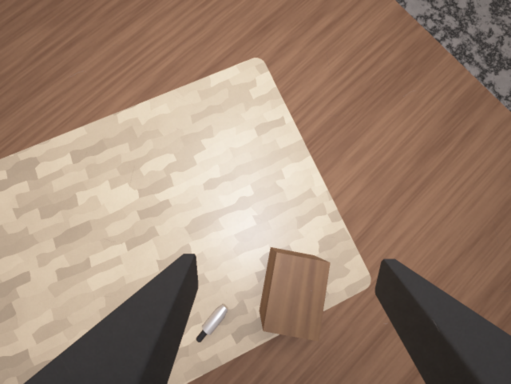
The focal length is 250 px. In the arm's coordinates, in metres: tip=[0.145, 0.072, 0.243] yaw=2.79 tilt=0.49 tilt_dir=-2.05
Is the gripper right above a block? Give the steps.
Block: at (294, 294)
Spot straight below the gripper: (258, 241)
Offset right in the picture ~ 0.025 m
Offset up in the picture ~ -0.036 m
Picture right, in the arm's axes = (cos(yaw), sin(yaw)) = (cos(2.79), sin(2.79)) = (-0.939, 0.344)
Picture up, in the arm's axes = (-sin(yaw), cos(yaw)) = (-0.344, -0.939)
Move = offset right * picture right + offset up * picture up = 0.025 * (-0.939, 0.344) + (-0.036) * (-0.344, -0.939) = (-0.011, 0.042) m
New position = tip + move = (0.145, 0.072) + (-0.011, 0.042) = (0.134, 0.114) m
Distance to move = sqrt((-0.011)**2 + 0.042**2) = 0.043 m
Lined up (within 0.02 m)? 0.043 >= 0.02, so no
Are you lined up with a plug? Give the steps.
Plug: at (212, 322)
Spot straight below the gripper: (258, 241)
Offset right in the picture ~ -0.038 m
Offset up in the picture ~ -0.067 m
Picture right, in the arm's axes = (cos(yaw), sin(yaw)) = (cos(2.79), sin(2.79)) = (-0.939, 0.344)
Picture up, in the arm's axes = (-sin(yaw), cos(yaw)) = (-0.344, -0.939)
Move = offset right * picture right + offset up * picture up = -0.038 * (-0.939, 0.344) + (-0.067) * (-0.344, -0.939) = (0.059, 0.050) m
New position = tip + move = (0.145, 0.072) + (0.059, 0.050) = (0.204, 0.122) m
Distance to move = sqrt(0.059**2 + 0.050**2) = 0.077 m
Lined up (within 0.02 m)? 0.077 >= 0.02, so no
